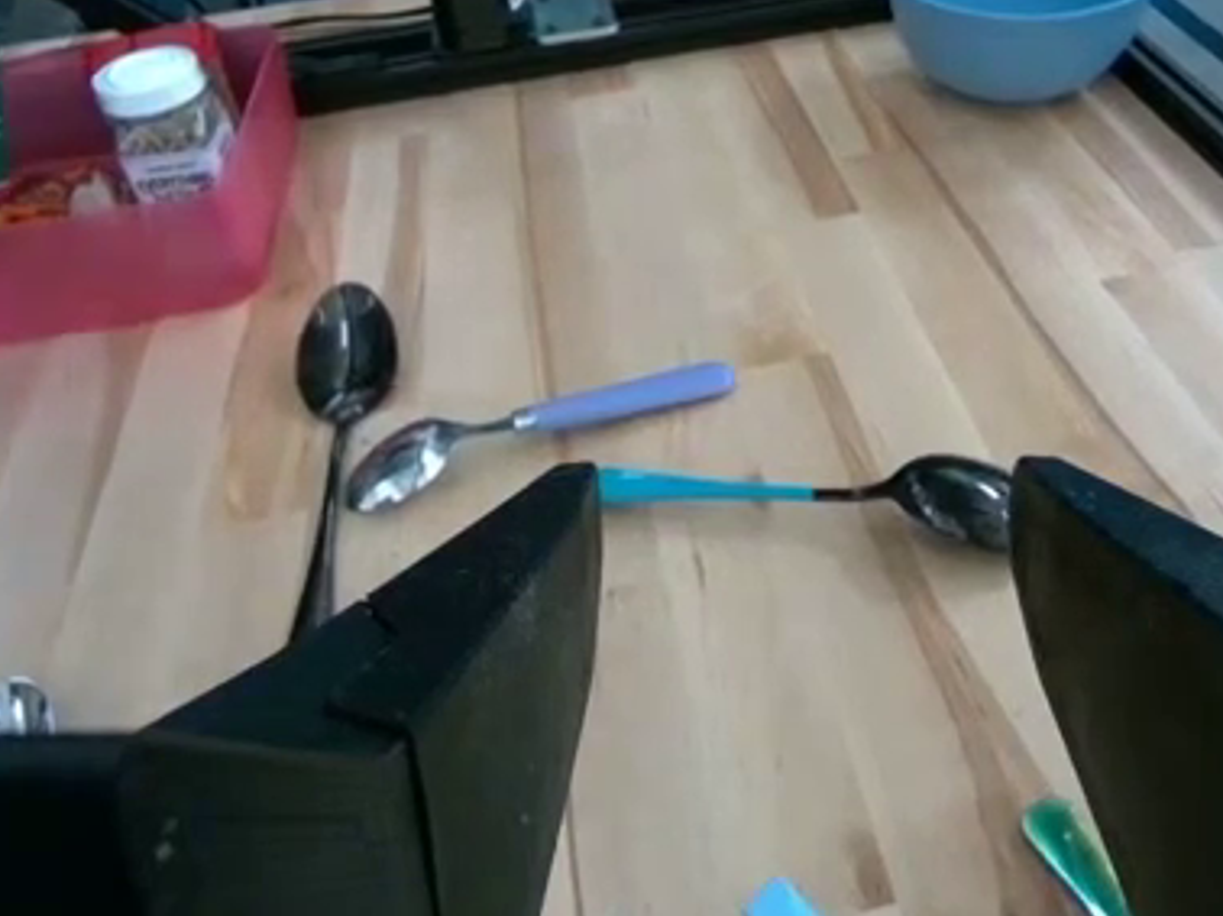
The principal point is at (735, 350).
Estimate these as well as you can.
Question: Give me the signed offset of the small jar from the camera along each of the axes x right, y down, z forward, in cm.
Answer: (-25.2, -10.6, 46.8)

